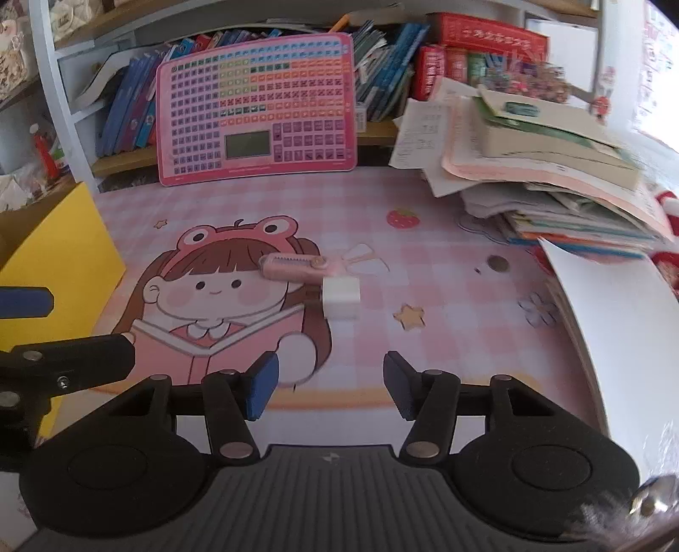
Input: closer one? the spot at pixel (228, 91) / the spot at pixel (409, 425)
Output: spot at pixel (409, 425)
Input: Not the pixel distance, the real one: how far is the spot at pixel (228, 91) from the spot at pixel (475, 102)? (Unit: cm)
Output: 33.9
Input: Say which is nearer to the lens: the spot at pixel (475, 102) or the spot at pixel (102, 328).
Output: spot at pixel (102, 328)
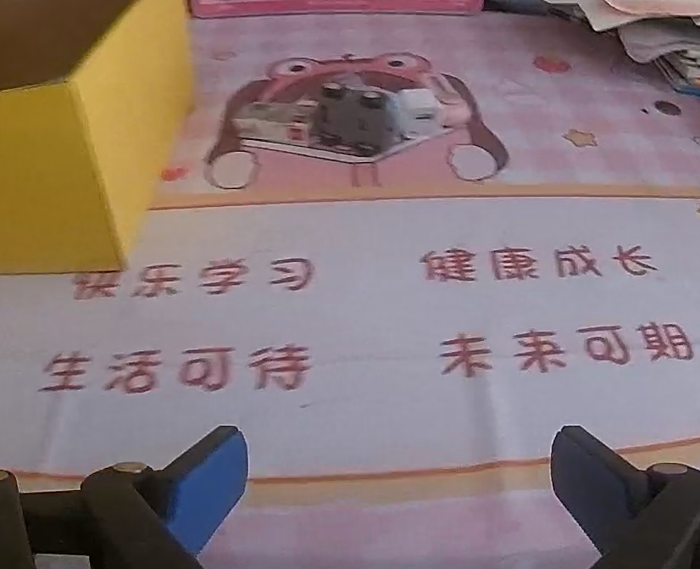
Input: closer one? the spot at pixel (517, 441) / the spot at pixel (258, 293)
Output: spot at pixel (517, 441)
Input: Not the pixel distance, the real one: how far is the spot at pixel (284, 413) from the spot at pixel (517, 441)? (Unit: cm)
Output: 10.3
Input: Say which is nearer to the lens: the spot at pixel (0, 456) or the spot at pixel (436, 280).
Output: spot at pixel (0, 456)
